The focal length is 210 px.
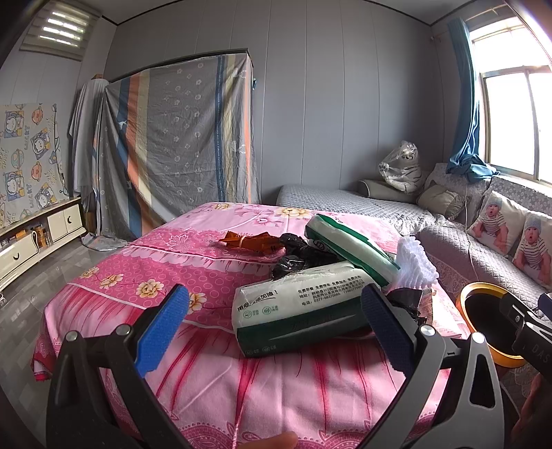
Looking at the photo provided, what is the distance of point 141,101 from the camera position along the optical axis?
1.335 meters

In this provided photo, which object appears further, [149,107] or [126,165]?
[126,165]

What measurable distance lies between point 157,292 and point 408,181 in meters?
2.175

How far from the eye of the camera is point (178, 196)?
5.247ft

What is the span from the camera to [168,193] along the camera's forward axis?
1.592 m

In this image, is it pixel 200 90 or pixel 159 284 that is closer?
pixel 159 284

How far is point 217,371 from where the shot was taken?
17.2cm

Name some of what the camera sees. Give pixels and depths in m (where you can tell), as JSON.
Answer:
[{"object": "green-and-white tissue pack", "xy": [300, 311], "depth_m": 0.196}, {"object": "cloth-draped wardrobe", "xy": [179, 138], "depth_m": 1.462}, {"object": "black plastic bag", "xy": [304, 256], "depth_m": 0.308}, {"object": "white foam net", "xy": [414, 263]}, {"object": "bin", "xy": [483, 294]}, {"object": "pink floral cloth", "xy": [193, 380], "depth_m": 0.157}]

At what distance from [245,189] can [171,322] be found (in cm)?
156.5

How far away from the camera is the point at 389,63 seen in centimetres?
160.5

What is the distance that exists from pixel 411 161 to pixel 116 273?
88.91 inches

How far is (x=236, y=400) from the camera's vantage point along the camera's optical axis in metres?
0.142

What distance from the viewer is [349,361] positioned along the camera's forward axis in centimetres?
18.8

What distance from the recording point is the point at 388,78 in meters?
1.676

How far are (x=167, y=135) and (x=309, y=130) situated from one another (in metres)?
1.314

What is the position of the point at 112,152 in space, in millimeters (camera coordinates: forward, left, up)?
(1455, 1519, 670)

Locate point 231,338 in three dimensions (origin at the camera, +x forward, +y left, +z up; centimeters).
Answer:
(22.2, 5.3, -13.5)

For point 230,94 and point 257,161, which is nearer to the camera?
point 230,94
